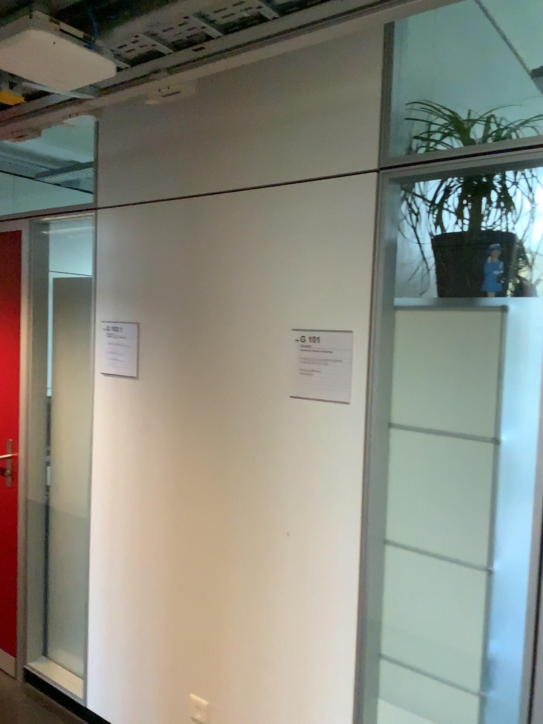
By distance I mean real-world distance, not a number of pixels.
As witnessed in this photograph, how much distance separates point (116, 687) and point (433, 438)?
168cm

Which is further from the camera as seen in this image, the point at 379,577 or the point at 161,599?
the point at 161,599

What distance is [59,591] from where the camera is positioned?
2.81 metres

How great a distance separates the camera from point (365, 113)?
169cm

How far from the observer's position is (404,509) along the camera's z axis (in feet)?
5.81

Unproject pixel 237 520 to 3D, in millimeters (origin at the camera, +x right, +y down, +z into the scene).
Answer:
(-110, 555, 2004)

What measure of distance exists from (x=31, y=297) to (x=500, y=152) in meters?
2.09

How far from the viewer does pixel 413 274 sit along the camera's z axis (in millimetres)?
1928

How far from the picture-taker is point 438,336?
5.60 ft

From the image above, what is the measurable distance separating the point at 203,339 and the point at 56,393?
3.38ft

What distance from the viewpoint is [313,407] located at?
1817mm

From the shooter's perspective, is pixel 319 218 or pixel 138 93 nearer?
pixel 138 93

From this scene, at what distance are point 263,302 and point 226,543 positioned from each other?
823 mm

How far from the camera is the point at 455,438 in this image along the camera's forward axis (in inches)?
66.0

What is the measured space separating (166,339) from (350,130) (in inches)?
38.1

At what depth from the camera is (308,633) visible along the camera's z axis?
185cm

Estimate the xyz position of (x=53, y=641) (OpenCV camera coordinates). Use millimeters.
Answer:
(-1027, 1365, 2846)

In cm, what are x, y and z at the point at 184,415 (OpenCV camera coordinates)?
(-31, 22, 215)

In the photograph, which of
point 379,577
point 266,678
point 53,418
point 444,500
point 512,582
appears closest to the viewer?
point 512,582

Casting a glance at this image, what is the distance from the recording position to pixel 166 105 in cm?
213

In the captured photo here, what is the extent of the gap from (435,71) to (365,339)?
1.08 m

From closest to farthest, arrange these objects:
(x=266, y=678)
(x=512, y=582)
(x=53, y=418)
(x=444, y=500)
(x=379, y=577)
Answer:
(x=512, y=582)
(x=444, y=500)
(x=379, y=577)
(x=266, y=678)
(x=53, y=418)

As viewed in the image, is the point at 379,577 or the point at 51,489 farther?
the point at 51,489
